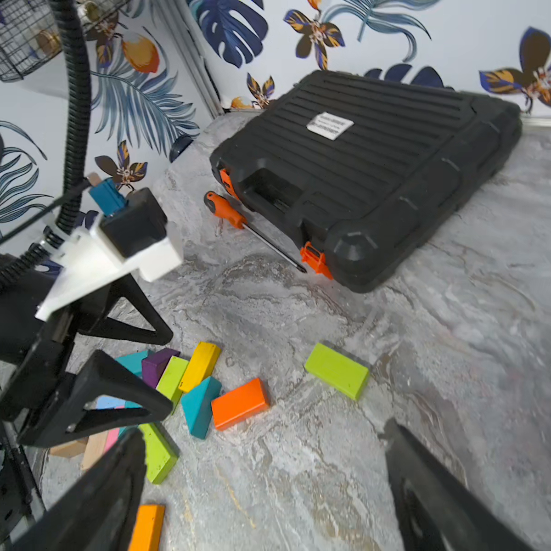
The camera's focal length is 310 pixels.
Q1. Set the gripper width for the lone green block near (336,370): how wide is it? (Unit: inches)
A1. It's about 1.4 inches across.

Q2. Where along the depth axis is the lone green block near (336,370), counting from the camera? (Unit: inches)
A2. About 12.4 inches from the camera.

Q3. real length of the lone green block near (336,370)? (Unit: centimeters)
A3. Around 6.2 centimeters long.

